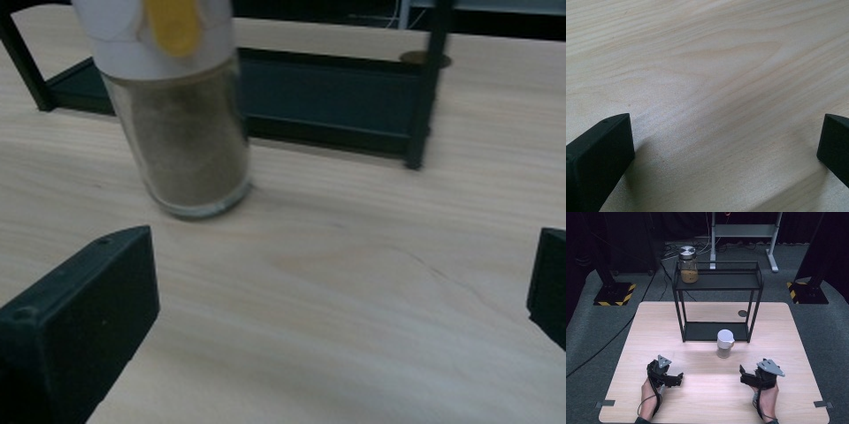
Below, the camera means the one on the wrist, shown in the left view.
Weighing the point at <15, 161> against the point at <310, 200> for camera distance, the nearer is the point at <310, 200>.
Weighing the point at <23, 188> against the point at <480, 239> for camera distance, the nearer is the point at <480, 239>.
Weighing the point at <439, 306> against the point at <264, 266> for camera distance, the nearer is the point at <439, 306>.
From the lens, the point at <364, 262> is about 10.3 inches away.
